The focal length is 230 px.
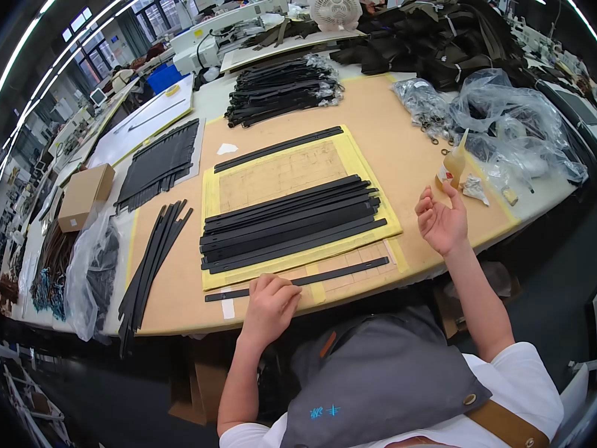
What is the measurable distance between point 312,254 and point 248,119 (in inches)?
22.02

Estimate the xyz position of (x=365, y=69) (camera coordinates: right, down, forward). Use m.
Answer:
(0.285, -0.662, 0.786)

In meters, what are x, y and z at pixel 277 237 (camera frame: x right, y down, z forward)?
(-0.045, 0.029, 0.495)

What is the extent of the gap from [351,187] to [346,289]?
0.785 ft

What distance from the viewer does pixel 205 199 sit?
0.614 m

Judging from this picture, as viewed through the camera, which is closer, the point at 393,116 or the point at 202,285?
the point at 202,285

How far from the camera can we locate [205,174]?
0.668 meters

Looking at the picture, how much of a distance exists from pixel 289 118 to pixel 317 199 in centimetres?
37.6

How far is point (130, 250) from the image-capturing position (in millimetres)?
595

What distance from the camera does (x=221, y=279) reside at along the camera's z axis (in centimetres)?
48.1

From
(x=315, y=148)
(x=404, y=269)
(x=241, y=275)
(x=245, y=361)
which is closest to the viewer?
(x=245, y=361)

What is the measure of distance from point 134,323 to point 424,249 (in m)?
0.745

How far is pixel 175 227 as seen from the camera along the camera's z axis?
0.597 meters

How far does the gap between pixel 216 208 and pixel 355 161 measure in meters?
0.390

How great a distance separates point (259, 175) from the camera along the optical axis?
2.015 feet

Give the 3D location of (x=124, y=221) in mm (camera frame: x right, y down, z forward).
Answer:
(-650, -7, 671)

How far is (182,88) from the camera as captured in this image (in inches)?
41.67

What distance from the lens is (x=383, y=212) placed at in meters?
0.480

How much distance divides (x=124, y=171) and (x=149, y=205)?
387mm

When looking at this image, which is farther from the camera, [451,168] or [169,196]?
[169,196]

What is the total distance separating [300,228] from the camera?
0.496 metres

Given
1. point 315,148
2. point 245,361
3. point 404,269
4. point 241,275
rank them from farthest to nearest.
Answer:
point 315,148 → point 241,275 → point 404,269 → point 245,361

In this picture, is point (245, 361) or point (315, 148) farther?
point (315, 148)
